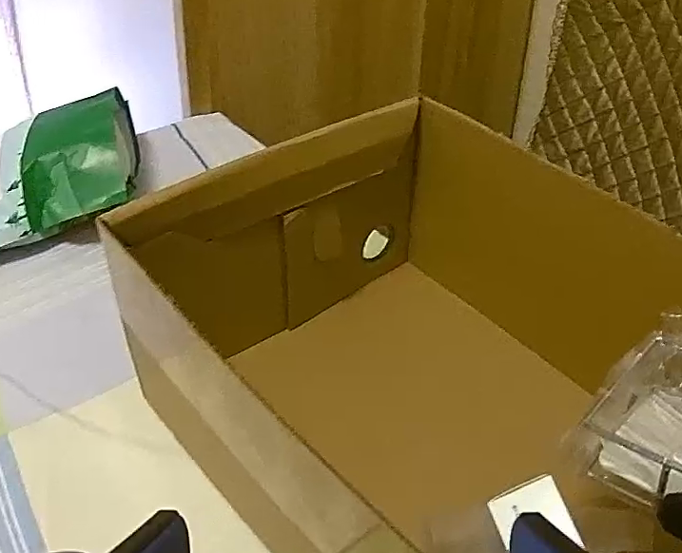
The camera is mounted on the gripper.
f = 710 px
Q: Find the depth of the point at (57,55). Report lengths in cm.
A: 106.8 cm
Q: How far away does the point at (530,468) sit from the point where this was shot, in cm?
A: 36.5 cm
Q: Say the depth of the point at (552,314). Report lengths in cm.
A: 40.8 cm
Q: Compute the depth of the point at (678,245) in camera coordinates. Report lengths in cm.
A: 31.5 cm
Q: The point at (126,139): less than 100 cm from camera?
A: Yes
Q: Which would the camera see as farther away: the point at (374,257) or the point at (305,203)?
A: The point at (374,257)
